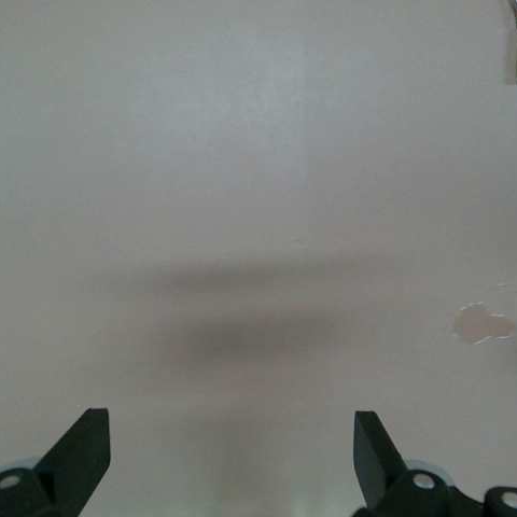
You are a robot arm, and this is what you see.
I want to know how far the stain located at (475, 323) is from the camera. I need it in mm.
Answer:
558 mm.
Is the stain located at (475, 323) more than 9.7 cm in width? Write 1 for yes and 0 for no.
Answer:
0
